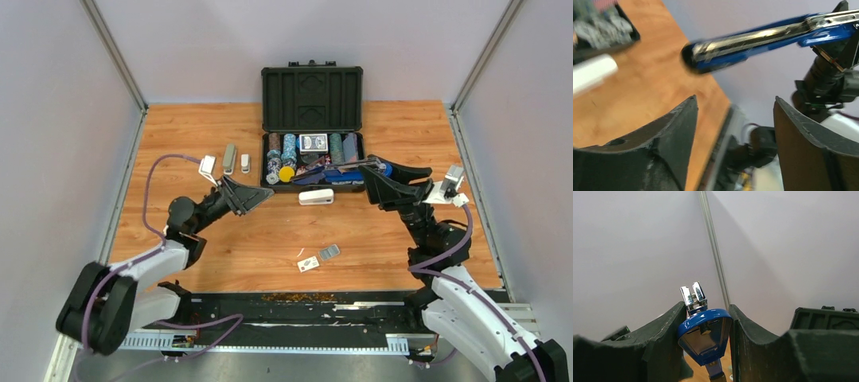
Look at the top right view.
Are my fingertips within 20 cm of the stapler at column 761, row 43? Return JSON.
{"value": true}

